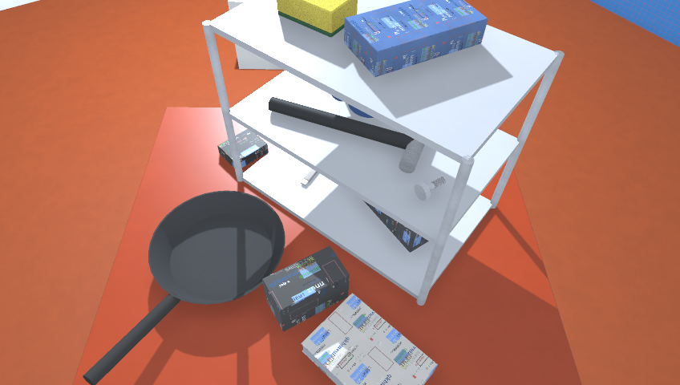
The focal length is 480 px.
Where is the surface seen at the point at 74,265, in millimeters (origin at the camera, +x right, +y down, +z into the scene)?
(-1031, 282, 1858)

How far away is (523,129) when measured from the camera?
806 millimetres

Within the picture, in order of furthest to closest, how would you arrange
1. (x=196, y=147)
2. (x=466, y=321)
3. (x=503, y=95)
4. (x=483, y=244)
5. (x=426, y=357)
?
1. (x=196, y=147)
2. (x=483, y=244)
3. (x=466, y=321)
4. (x=426, y=357)
5. (x=503, y=95)

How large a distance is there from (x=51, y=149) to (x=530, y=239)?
7.187 feet

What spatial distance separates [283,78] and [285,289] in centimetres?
41.1

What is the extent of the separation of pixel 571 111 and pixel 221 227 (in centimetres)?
218.7

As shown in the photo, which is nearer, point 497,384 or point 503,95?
point 503,95

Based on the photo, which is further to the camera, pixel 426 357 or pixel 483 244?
pixel 483 244

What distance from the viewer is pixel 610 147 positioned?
232.9 centimetres

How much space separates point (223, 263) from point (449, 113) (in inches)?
19.60

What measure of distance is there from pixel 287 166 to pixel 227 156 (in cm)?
13.1

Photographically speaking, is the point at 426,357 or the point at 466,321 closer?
the point at 426,357

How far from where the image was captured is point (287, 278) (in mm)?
770

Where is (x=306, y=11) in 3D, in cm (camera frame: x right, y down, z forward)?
(-4.9, -26.6, 70.2)

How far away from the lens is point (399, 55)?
0.64 meters

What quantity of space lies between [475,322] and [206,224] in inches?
20.78

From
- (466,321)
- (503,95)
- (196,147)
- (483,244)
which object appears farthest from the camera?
(196,147)

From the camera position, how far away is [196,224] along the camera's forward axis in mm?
927

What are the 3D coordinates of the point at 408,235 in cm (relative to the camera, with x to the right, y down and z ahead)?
(12.3, 7.7, 86.0)

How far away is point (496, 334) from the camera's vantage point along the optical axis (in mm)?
802

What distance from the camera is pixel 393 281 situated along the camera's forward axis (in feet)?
2.81

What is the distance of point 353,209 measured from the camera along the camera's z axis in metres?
0.95

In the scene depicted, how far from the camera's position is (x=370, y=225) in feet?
3.03
